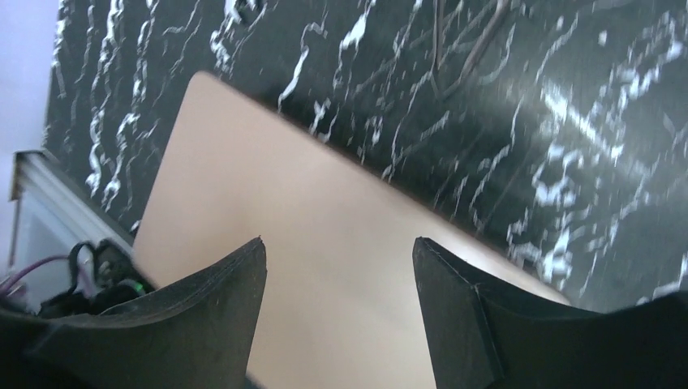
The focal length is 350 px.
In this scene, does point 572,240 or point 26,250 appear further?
point 26,250

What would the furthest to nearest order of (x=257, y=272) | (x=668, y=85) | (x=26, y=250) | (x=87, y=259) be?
(x=26, y=250)
(x=87, y=259)
(x=668, y=85)
(x=257, y=272)

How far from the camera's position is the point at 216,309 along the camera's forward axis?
0.090m

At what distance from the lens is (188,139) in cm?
29.0

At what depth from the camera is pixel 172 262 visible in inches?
12.51

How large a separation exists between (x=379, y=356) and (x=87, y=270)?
1.485ft

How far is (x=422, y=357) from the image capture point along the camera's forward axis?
0.230 m

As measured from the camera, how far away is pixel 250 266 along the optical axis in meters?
0.123

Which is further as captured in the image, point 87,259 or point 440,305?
point 87,259

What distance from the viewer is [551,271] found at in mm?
257

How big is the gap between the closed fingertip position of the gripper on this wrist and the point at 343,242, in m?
0.092

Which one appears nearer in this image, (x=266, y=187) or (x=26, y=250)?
(x=266, y=187)

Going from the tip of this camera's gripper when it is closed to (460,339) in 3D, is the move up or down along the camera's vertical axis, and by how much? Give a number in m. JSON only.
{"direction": "down", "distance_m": 0.018}

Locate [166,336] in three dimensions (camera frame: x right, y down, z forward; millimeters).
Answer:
(-33, 26, 65)

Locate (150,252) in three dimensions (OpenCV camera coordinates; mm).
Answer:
(-183, 51, 330)

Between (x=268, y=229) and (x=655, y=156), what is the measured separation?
0.263m

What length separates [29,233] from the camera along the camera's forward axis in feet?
1.921

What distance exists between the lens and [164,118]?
1.295 ft

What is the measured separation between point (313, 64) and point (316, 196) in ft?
0.428

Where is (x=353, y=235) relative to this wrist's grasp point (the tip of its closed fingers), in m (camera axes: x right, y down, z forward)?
(0.008, 0.006, 0.087)

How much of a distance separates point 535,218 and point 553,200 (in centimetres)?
1.7

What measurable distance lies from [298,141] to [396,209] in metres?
0.083

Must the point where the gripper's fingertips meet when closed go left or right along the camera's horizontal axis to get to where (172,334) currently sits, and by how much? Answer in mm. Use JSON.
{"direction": "left", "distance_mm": 31}

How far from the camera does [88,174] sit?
47.9 centimetres

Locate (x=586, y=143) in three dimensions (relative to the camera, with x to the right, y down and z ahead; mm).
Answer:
(161, -36, 232)

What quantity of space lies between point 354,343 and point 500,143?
17.8 centimetres

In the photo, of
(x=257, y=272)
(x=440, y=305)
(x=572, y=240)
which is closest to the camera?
(x=440, y=305)
